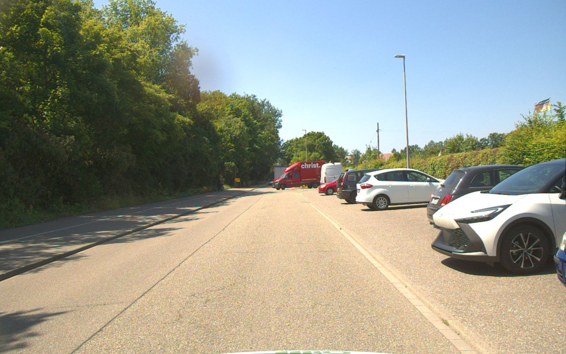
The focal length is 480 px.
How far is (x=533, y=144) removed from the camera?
16.3m

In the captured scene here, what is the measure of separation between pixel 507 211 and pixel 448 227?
3.28 ft

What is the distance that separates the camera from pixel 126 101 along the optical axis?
102ft

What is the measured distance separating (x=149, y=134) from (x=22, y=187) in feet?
58.0

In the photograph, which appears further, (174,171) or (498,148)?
(174,171)

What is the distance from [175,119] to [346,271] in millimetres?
33714

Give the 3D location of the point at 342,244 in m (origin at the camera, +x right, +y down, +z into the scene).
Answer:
(1.21, 1.49, 10.56)

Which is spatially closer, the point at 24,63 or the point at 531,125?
the point at 531,125

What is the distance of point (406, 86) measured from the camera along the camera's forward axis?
29863 millimetres

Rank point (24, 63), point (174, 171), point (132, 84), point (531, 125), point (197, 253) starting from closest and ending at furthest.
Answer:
point (197, 253)
point (531, 125)
point (24, 63)
point (132, 84)
point (174, 171)

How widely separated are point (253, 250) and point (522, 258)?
5.11m

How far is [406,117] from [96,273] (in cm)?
2450

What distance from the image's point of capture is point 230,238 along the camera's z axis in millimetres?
11888

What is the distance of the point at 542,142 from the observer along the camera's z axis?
15.7 meters

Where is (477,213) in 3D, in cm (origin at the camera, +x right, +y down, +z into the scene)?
(273, 54, 686)

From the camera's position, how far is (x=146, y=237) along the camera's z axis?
13.3 meters

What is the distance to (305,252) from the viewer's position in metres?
9.59

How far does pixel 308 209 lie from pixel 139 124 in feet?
55.1

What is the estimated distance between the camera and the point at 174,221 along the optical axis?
19034 mm

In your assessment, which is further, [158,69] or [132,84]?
[158,69]

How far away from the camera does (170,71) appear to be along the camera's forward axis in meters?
48.9

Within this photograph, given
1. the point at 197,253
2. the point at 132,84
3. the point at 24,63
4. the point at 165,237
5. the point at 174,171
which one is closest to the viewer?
the point at 197,253

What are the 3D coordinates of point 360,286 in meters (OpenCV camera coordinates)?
(1.02, 1.51, 6.69)
